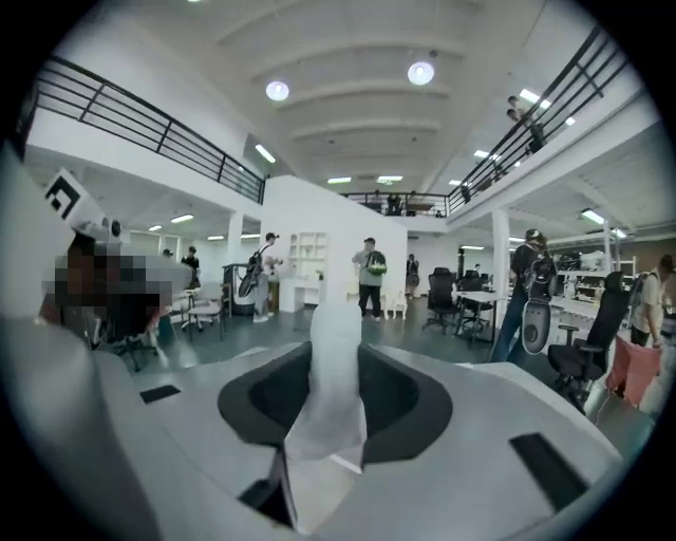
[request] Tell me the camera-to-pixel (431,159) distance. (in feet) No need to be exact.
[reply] 18 feet.
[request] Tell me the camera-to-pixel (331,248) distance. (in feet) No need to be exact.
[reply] 14 feet.
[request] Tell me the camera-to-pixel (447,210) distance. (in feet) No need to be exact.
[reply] 18 feet.
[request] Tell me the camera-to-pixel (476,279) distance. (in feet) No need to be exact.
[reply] 10 feet.
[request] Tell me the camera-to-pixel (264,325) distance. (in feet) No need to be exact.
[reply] 9 feet.
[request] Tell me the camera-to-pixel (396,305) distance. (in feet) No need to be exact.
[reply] 12 feet.
